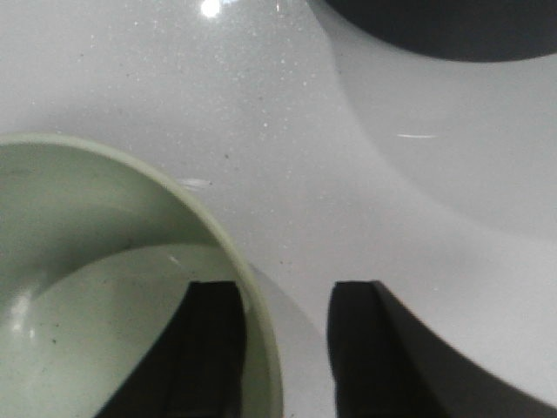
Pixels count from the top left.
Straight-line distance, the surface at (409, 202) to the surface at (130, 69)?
roughly 0.124 metres
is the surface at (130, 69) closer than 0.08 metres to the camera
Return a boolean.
False
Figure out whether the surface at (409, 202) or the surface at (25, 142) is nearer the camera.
Pretty sure it's the surface at (25, 142).
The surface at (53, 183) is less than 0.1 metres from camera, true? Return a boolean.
False
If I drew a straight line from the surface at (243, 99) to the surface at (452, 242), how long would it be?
Somewhere around 0.097 metres.
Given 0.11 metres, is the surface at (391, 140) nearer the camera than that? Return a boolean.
False
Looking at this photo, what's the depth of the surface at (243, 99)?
It's 0.172 metres away.
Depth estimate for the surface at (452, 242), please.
Close to 0.160 metres.
